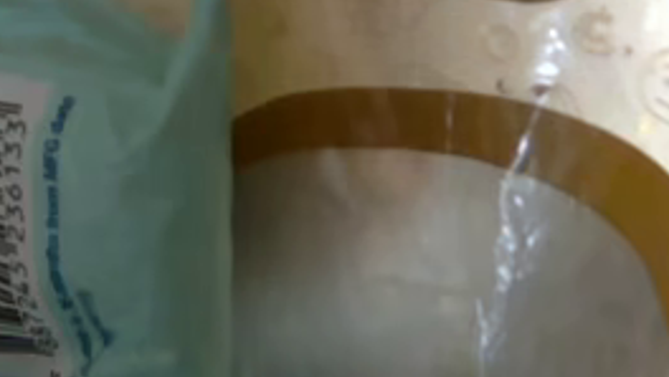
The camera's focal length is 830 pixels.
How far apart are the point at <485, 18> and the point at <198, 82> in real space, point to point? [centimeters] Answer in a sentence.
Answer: It comes to 2.3 centimeters.
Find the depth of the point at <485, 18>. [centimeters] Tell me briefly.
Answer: Maybe 6.5 centimeters.
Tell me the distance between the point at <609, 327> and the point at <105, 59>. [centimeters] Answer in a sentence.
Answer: It's about 4.8 centimeters.
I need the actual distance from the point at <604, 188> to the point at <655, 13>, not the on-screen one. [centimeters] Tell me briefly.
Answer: About 1.4 centimeters apart.
